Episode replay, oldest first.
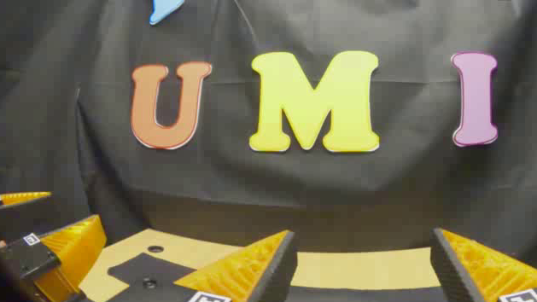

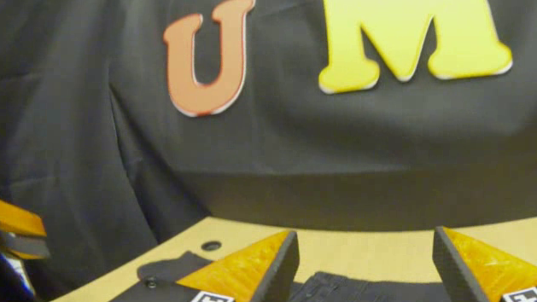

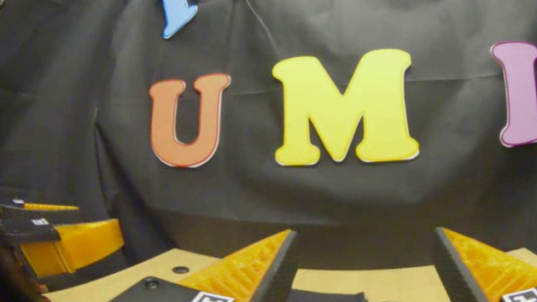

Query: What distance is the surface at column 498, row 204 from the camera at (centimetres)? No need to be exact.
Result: Roughly 54 centimetres
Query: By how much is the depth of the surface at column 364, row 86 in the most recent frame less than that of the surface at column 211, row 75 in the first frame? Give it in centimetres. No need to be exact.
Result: 20 centimetres
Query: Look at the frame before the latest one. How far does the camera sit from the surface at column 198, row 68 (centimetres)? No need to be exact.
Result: Roughly 71 centimetres
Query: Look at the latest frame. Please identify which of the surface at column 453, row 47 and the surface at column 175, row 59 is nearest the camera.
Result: The surface at column 453, row 47
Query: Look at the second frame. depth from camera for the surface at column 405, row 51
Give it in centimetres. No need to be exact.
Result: Roughly 47 centimetres
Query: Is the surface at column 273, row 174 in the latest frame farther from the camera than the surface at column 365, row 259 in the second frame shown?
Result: Yes
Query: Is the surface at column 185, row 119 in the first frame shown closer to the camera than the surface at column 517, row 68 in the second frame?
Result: No
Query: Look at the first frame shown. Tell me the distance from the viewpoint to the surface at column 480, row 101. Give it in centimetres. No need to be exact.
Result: Roughly 60 centimetres
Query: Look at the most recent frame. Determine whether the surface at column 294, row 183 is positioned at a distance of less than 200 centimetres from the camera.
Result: Yes
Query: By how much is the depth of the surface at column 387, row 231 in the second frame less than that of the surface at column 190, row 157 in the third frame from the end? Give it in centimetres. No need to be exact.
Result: 29 centimetres
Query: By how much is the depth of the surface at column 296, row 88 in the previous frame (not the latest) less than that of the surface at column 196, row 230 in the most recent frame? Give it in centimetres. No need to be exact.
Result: 22 centimetres
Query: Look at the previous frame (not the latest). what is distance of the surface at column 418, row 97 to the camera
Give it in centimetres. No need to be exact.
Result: Roughly 49 centimetres
